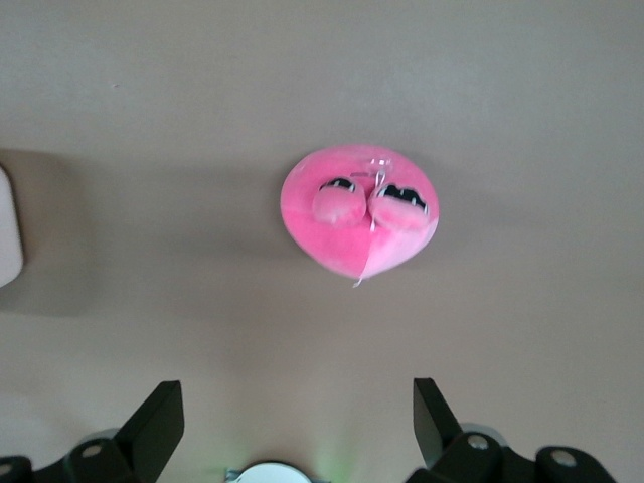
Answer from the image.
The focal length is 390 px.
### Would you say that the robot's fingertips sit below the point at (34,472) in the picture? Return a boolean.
false

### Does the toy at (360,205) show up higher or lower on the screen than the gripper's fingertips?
higher

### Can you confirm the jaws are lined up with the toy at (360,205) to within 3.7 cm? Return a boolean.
false

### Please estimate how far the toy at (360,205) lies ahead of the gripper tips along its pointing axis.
189 mm

